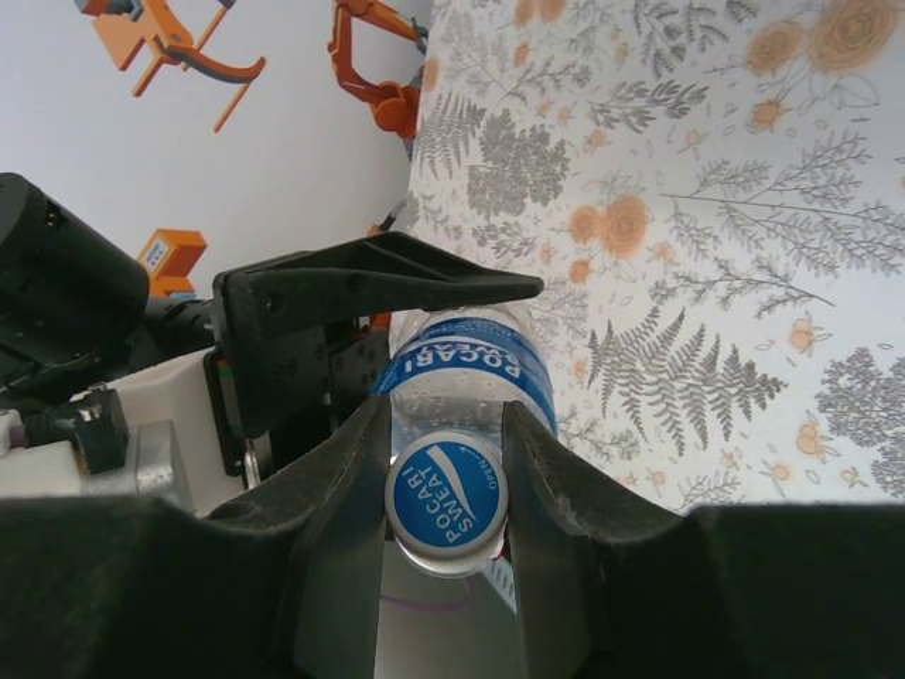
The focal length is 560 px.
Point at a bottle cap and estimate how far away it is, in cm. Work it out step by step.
Pixel: (447, 500)
Edges: (446, 430), (446, 575)
Size in pixels = 575 - 430 = 145 px
True size: about 3.2 cm
Distance from the camera = focal length * true size / size in pixels = 560 * 3.2 / 145 = 12.4 cm
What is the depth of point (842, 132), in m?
0.294
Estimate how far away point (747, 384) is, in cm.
34.2
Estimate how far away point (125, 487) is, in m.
0.147
